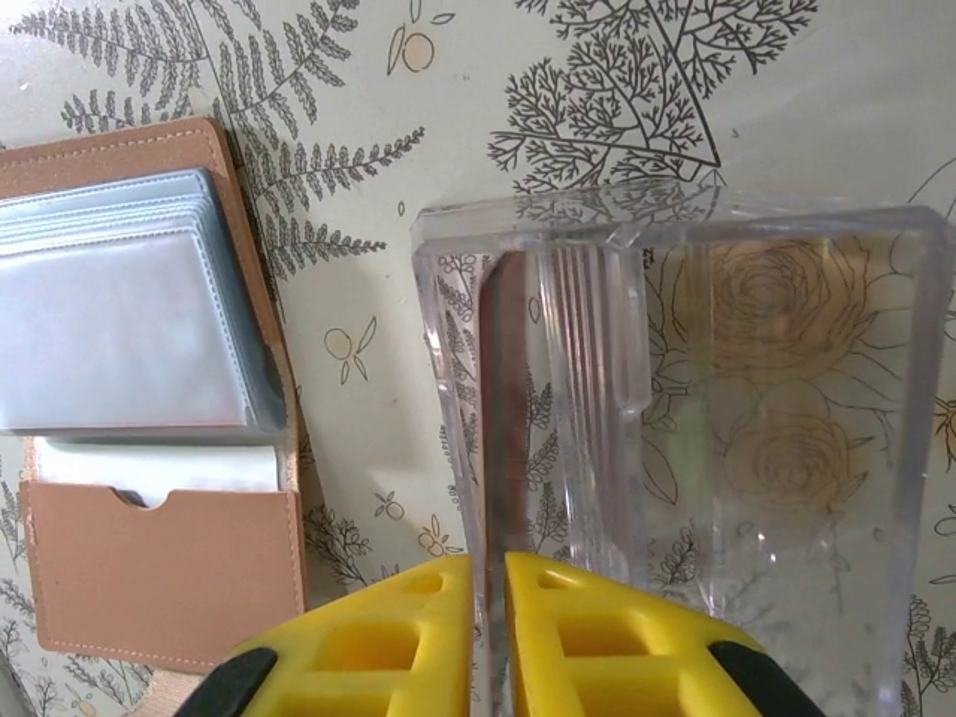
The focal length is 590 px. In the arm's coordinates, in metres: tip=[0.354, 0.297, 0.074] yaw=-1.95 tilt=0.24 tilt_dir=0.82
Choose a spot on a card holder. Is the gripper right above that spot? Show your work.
Card holder: at (160, 586)
Going straight down, the gripper lands at: (534, 430)
Offset right in the picture ≈ -0.114 m
Offset up in the picture ≈ -0.059 m
Picture right, in the arm's axes = (cos(yaw), sin(yaw)) = (cos(-1.95), sin(-1.95)) = (-0.370, -0.929)
Picture up, in the arm's axes = (-sin(yaw), cos(yaw)) = (0.929, -0.370)
Move = offset right × picture right + offset up × picture up = -0.114 × (-0.370, -0.929) + (-0.059) × (0.929, -0.370) = (-0.013, 0.128) m
Target = tip + move = (0.354, 0.297) + (-0.013, 0.128) = (0.341, 0.425) m
Length of the move = √((-0.013)² + 0.128²) = 0.129 m
Lined up (within 0.02 m)? 0.129 ≥ 0.02, so no
